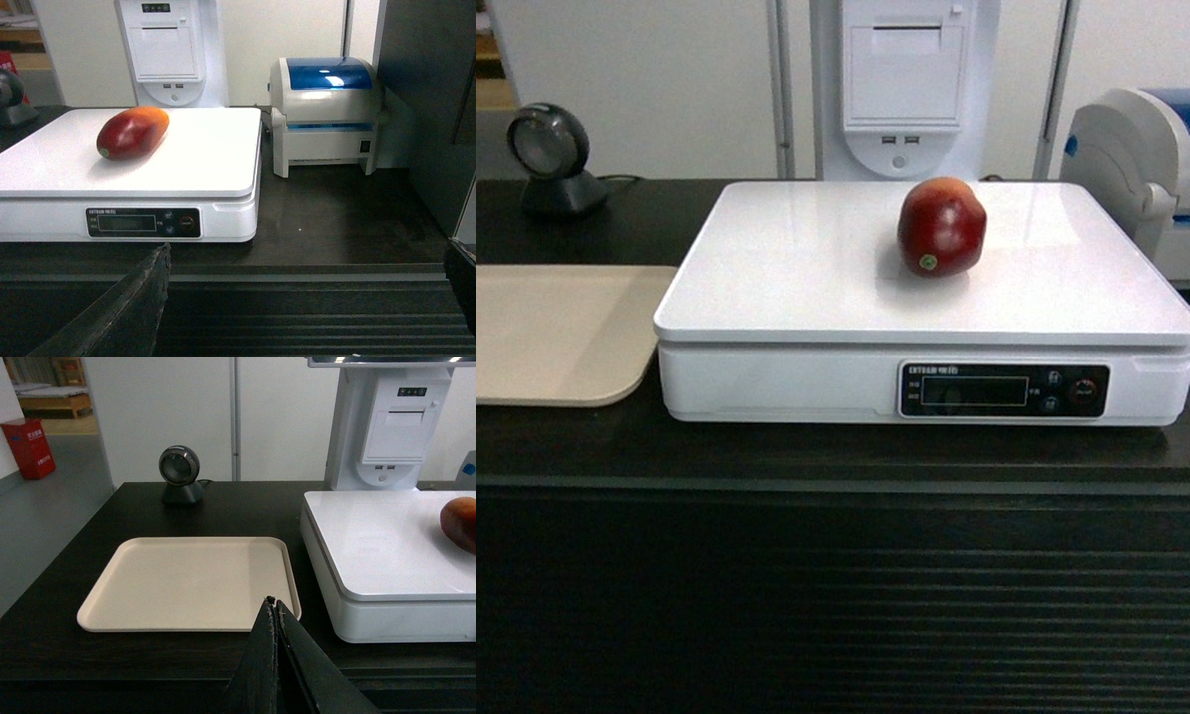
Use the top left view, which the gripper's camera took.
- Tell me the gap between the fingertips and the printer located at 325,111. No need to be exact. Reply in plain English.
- 43 cm from the fingertips.
